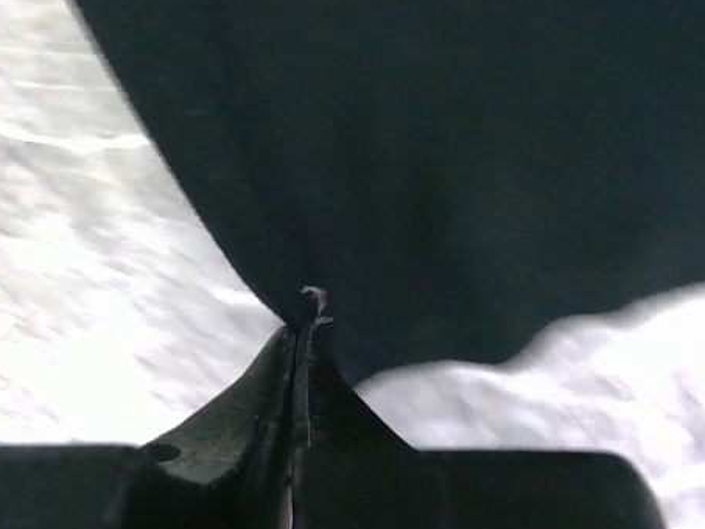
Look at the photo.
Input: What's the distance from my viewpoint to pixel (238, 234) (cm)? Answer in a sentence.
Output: The camera is separated from pixel (238, 234) by 14.4cm.
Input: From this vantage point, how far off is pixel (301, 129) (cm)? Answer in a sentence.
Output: Seen from the camera, pixel (301, 129) lies at a depth of 13.2cm.
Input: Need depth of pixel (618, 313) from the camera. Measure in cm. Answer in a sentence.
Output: Relative to the camera, pixel (618, 313) sits at a depth of 17.5cm.
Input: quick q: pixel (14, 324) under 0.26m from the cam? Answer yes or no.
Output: yes
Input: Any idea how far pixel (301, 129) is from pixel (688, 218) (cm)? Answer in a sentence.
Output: The distance from pixel (301, 129) to pixel (688, 218) is 9.9cm.
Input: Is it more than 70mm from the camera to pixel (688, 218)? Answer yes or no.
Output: yes
